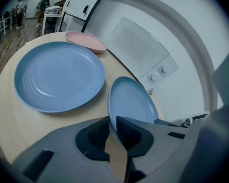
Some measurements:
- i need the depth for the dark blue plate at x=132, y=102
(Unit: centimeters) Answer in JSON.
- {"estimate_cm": 19.5}
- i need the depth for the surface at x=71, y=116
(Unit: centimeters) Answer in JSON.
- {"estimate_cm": 10.3}
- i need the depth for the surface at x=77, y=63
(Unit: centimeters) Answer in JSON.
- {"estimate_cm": 16.8}
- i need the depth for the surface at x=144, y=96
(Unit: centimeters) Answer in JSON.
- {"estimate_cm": 23.6}
